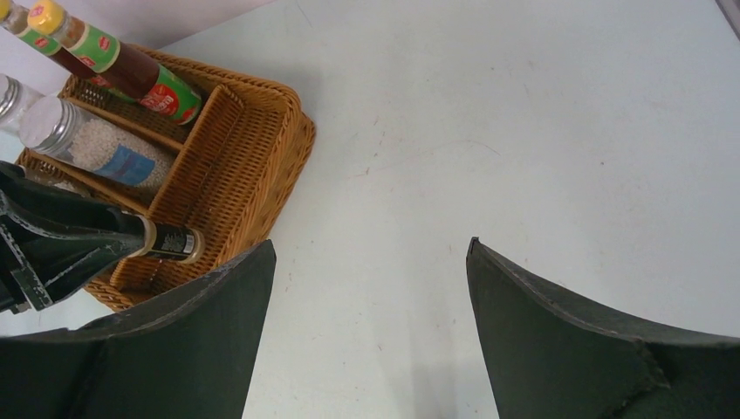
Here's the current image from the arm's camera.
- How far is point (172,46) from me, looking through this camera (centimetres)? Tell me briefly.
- It's roughly 58.7 cm from the lens.
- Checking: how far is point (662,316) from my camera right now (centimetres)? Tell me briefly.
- Depth: 30.1 cm.
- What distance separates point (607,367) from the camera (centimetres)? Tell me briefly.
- Close to 6.3 cm.
